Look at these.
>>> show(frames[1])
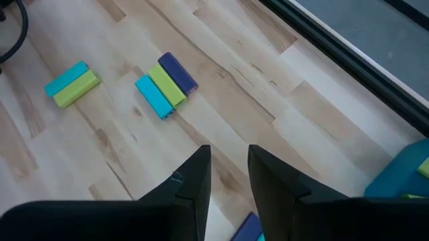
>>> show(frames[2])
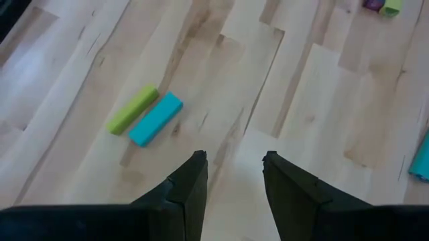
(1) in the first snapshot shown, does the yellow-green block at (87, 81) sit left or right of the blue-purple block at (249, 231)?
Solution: Left.
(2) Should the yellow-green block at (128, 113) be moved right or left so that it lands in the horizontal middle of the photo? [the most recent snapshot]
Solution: Right.
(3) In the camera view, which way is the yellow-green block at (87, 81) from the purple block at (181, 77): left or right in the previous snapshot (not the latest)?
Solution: Left.
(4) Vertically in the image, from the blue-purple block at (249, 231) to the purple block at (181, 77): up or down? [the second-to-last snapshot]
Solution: Up.
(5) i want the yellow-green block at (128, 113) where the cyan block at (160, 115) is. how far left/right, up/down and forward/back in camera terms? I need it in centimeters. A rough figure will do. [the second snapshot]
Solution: 4 cm right; 0 cm down; 0 cm forward.
